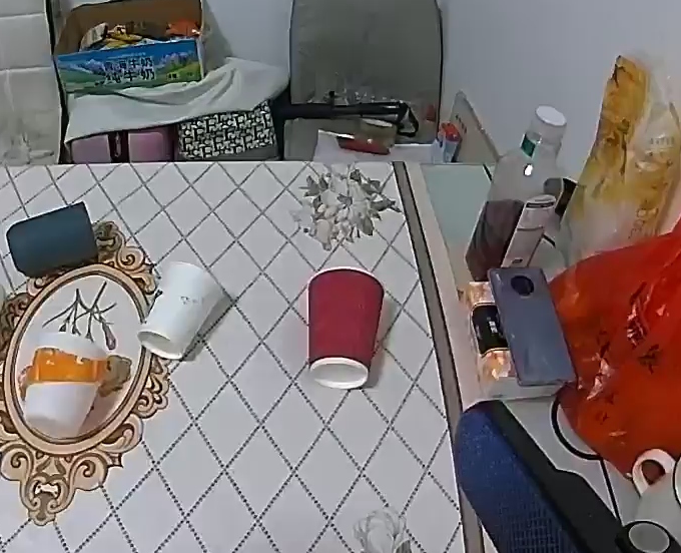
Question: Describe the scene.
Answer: Several cups are spread out on a table covered with a white cloth that has a diamond pattern and ornate printed decorations. To the right are a bottle, plastic bags, a phone-like object and a dark blue cylindrical object. Behind the table are a chair and an open cardboard box with things in it.

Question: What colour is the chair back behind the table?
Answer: Grey

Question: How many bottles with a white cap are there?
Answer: One

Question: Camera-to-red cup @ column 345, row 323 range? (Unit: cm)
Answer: 65.3 cm

